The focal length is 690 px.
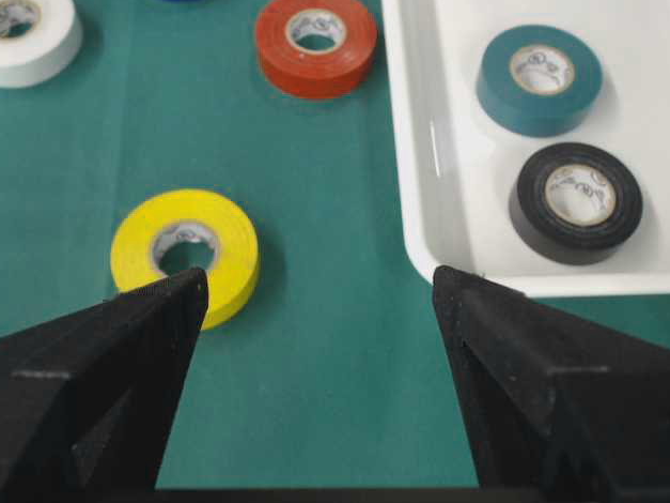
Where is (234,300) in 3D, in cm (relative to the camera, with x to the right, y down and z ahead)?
(-4.8, 2.3, 33.4)

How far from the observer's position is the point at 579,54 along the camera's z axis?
403 mm

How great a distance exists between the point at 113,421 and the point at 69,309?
243 mm

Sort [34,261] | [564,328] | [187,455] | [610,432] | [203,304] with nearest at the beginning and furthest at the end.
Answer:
[610,432] < [564,328] < [203,304] < [187,455] < [34,261]

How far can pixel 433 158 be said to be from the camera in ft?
1.290

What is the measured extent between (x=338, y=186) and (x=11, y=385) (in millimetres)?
306

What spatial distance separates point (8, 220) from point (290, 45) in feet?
0.606

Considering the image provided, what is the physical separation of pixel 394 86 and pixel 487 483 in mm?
276

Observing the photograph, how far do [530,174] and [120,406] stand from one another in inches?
11.58

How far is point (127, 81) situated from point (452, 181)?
0.200m

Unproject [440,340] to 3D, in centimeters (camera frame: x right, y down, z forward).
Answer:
(5.3, 4.4, 34.5)

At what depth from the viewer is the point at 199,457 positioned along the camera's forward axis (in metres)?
0.316

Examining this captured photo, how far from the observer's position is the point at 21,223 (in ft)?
1.209

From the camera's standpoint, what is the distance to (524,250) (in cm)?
37.0

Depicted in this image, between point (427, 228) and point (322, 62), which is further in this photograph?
point (322, 62)

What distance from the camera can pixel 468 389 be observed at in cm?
13.0

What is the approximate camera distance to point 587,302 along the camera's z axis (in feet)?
1.179

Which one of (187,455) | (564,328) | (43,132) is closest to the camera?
(564,328)

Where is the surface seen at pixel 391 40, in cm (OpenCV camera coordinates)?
(3.1, -11.5, 38.0)

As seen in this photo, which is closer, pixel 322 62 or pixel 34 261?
pixel 34 261

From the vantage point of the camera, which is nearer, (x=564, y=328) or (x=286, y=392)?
(x=564, y=328)

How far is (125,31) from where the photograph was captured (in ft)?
1.417

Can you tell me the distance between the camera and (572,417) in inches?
3.26
